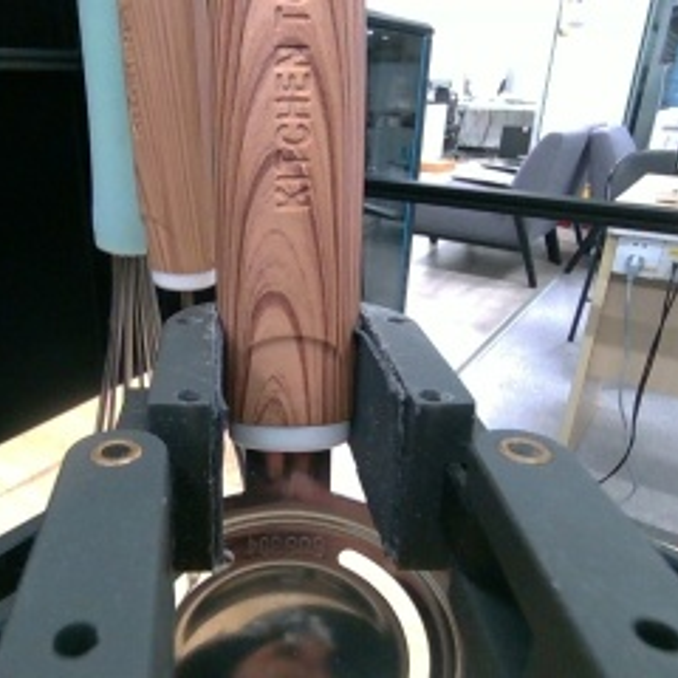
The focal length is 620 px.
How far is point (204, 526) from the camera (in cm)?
8.0
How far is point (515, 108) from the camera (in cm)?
456.8
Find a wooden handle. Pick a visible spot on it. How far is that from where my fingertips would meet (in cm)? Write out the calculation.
Where the fingertips would meet: pixel (298, 374), depth ~ 11.2 cm
Wooden handle: pixel (289, 52), depth ~ 9.1 cm
Ahead = object depth - fingertip depth = 9.1 - 11.2 = -2.1 cm
Right of the fingertips ~ -0.3 cm
Down from the fingertips ~ -4.9 cm
Straight-line distance = sqrt(ahead**2 + right**2 + down**2) = sqrt((-2.1)**2 + (-0.3)**2 + (-4.9)**2) = 5.3 cm
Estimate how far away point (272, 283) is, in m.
0.097
